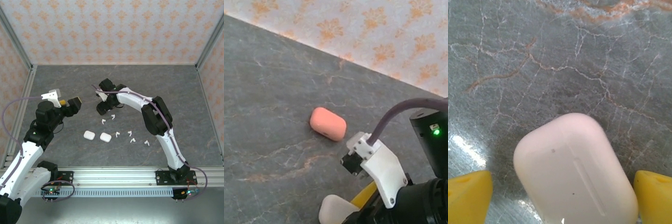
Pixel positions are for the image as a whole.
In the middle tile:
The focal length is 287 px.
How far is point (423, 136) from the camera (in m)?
0.24
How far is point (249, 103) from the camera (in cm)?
41.4
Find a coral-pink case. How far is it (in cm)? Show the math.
Position in the image: (328, 124)
Opposite edges: (311, 115), (345, 133)
Size in the image = sqrt((345 - 311)^2 + (133 - 115)^2) = 38 px
Physical size: about 6.1 cm
Depth = focal length * physical size / size in the image = 287 * 6.1 / 38 = 46.1 cm
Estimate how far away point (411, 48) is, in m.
0.66
